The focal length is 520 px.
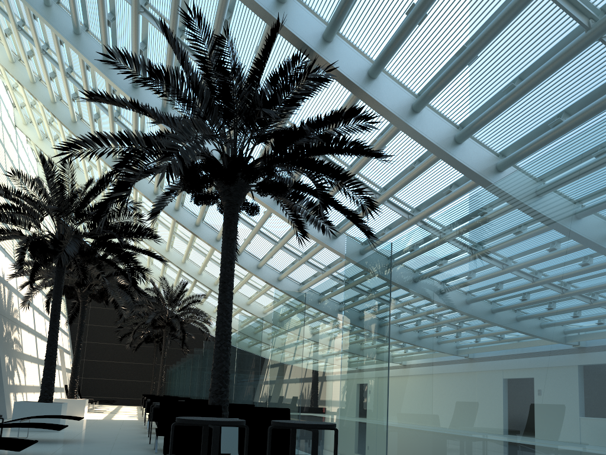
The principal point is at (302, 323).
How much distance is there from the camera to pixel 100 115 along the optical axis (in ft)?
58.7

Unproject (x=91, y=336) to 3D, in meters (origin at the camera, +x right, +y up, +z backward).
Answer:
(-14.69, -0.91, -35.81)

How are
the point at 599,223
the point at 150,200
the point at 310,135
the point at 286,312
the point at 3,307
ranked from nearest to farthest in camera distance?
the point at 599,223
the point at 286,312
the point at 310,135
the point at 3,307
the point at 150,200

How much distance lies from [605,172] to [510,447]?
5.78 ft

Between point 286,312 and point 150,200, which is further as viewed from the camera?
point 150,200

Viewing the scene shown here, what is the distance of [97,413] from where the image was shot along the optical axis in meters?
22.3

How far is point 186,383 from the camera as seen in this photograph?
69.2 feet

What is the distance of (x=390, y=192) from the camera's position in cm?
1161

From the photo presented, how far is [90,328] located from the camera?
118 feet

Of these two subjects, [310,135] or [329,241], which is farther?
[329,241]

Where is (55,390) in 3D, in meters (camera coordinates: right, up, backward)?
(-12.25, -3.29, -25.59)

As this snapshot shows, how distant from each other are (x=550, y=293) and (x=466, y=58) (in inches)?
231

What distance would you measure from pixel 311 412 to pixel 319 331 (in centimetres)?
113

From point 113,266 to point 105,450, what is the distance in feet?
22.1

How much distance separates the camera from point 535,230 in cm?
335

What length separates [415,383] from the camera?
461cm

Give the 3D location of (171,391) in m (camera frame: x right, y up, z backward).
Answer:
(-7.42, -3.84, -29.07)

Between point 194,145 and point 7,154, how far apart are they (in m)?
18.6

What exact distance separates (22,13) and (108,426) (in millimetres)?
12749

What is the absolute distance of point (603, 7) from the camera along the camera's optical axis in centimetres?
651

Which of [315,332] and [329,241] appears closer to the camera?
[315,332]

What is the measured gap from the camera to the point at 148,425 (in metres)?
12.9

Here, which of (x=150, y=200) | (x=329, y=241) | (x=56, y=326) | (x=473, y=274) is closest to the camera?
(x=473, y=274)
